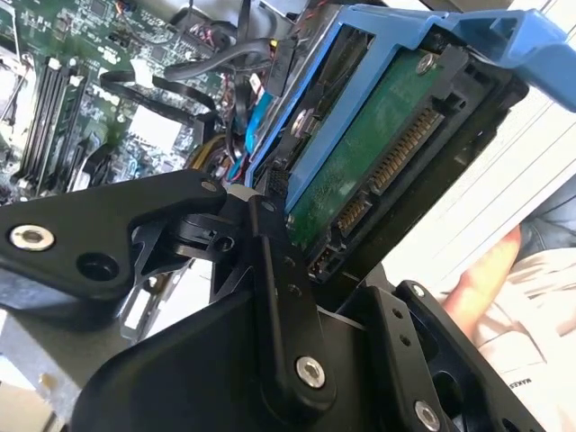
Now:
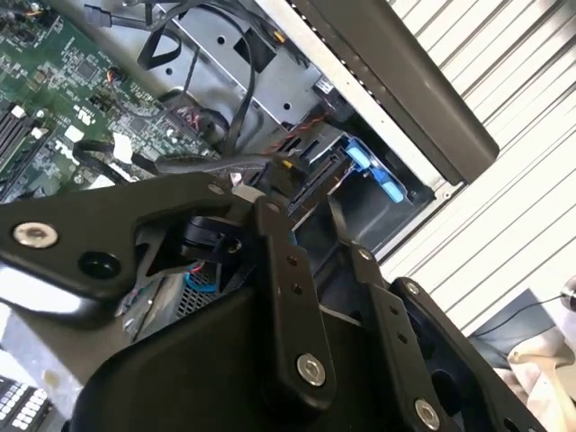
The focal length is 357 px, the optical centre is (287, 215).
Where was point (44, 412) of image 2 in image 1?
[145, 315]
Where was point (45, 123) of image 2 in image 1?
[79, 71]
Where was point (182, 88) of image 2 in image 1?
[188, 5]
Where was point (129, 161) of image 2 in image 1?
[150, 85]
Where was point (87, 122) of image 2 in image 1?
[114, 61]
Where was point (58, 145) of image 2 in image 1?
[96, 89]
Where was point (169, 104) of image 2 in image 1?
[181, 25]
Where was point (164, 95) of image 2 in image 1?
[174, 17]
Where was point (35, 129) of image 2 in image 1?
[72, 77]
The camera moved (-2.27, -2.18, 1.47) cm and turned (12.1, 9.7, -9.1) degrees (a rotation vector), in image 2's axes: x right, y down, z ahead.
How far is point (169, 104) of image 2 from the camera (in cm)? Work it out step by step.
In image 1: (181, 25)
Lens distortion: small
Without the rotation = (181, 25) rotated by (-12.1, -9.7, 9.1) degrees = (150, 87)
Shift in x = 150 − 169 = -19 px
Pixels from centre = 150 − 287 = -137 px
Depth = (focal length × move right − pixels from centre × move ahead) / shift = (357 × (-2.27) − (-137) × 1.47) / (-19) = (-810.39 − (-201.39)) / (-19) = -609 / (-19) = 32.1 cm
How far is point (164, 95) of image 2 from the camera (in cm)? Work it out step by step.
In image 1: (174, 17)
Lens distortion: small
Without the rotation = (174, 17) rotated by (-12.1, -9.7, 9.1) degrees = (145, 79)
Shift in x = 145 − 164 = -19 px
Pixels from centre = 145 − 287 = -142 px
Depth = (focal length × move right − pixels from centre × move ahead) / shift = (357 × (-2.27) − (-142) × 1.47) / (-19) = (-810.39 − (-208.74)) / (-19) = -601.65 / (-19) = 31.7 cm
